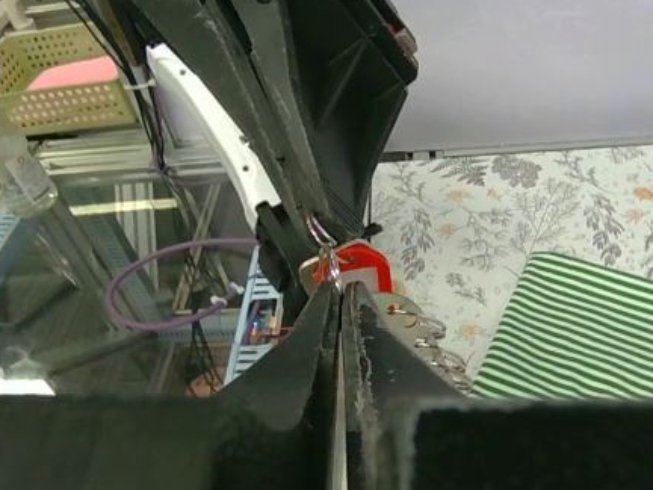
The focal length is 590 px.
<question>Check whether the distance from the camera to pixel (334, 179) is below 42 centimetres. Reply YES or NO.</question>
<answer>YES</answer>
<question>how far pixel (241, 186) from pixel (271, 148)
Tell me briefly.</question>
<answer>Measured point to point, pixel (241, 186) and pixel (271, 148) are 334 millimetres apart.</answer>
